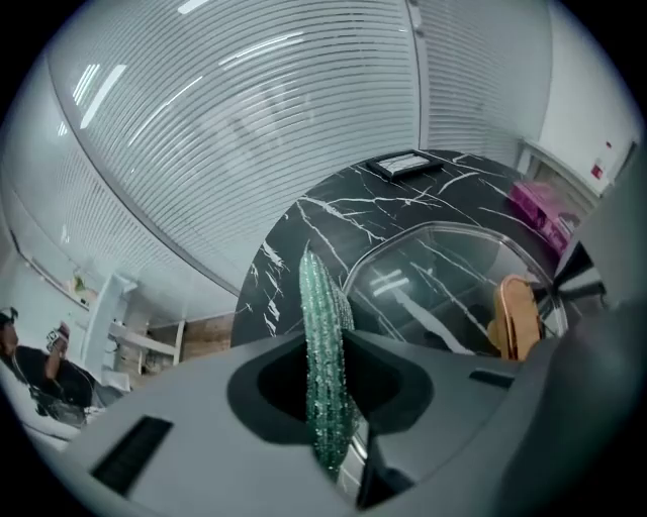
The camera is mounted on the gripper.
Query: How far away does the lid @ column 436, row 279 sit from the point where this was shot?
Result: 14.6 centimeters
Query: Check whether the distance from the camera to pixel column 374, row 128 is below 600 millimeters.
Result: yes
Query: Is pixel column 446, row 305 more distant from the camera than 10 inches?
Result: no
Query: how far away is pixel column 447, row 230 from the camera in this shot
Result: 17.6 centimeters
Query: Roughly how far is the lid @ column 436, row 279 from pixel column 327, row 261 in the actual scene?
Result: 13.6 centimeters
